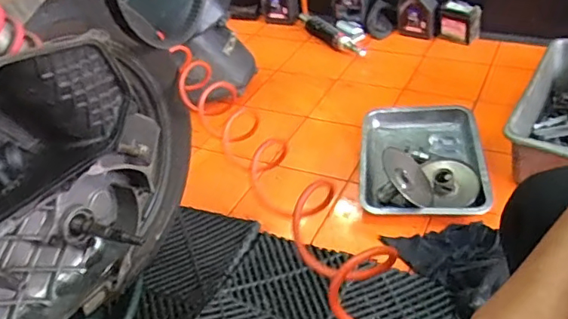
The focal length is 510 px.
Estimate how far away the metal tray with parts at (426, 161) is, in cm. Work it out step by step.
Edge pixels: (359, 165), (487, 166)
Real span ≈ 27.7 cm
Span in the image = √((487 - 359)² + (166 - 165)²) = 128 px
Depth = focal length × real span / span in the image = 510 × 27.7 / 128 = 110.4 cm
